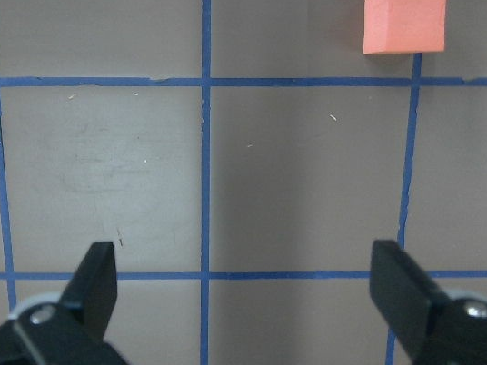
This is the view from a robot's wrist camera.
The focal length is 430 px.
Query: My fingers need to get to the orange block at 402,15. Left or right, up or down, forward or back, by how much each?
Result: 6.8 inches right, 4.3 inches up and 11.6 inches forward.
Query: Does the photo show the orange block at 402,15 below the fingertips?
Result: No.
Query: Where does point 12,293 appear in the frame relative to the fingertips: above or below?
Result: Below.
